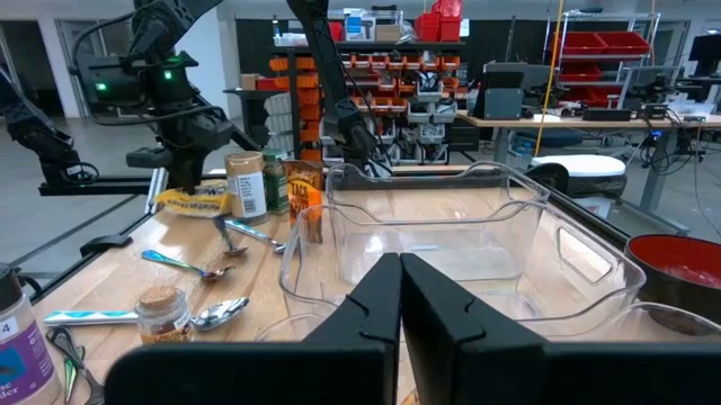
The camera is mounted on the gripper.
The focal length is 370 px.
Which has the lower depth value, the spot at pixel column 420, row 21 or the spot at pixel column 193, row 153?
the spot at pixel column 193, row 153
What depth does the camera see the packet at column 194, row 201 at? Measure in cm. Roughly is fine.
60 centimetres
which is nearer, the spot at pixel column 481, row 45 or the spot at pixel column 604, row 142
the spot at pixel column 604, row 142
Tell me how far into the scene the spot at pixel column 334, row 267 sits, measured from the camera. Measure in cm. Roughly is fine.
47 centimetres
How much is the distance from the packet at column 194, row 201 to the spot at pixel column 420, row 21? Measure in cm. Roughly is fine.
203 centimetres
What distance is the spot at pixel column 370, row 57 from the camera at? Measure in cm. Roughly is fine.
226 centimetres
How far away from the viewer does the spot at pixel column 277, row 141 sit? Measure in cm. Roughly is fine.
283 centimetres
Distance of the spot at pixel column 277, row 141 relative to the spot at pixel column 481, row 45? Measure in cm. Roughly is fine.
333 centimetres
